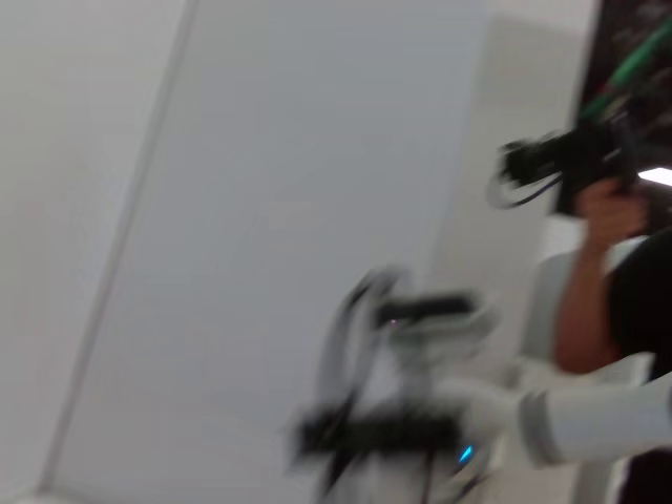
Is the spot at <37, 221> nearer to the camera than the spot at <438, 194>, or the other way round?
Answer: spot at <37, 221>
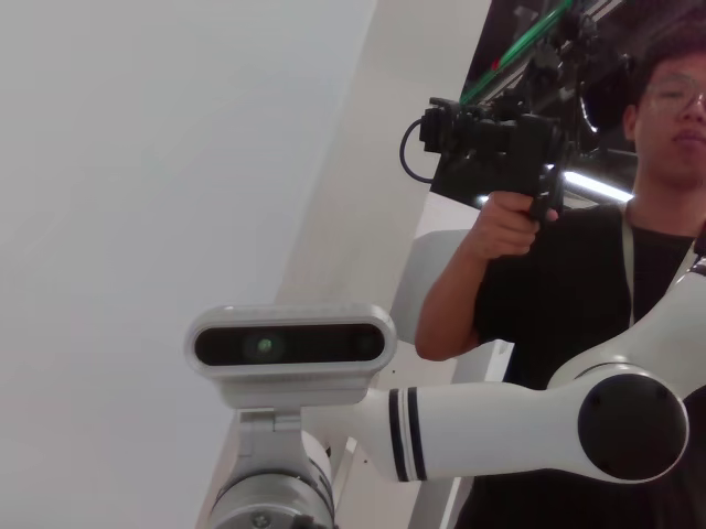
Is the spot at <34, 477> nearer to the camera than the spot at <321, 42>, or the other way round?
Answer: spot at <34, 477>
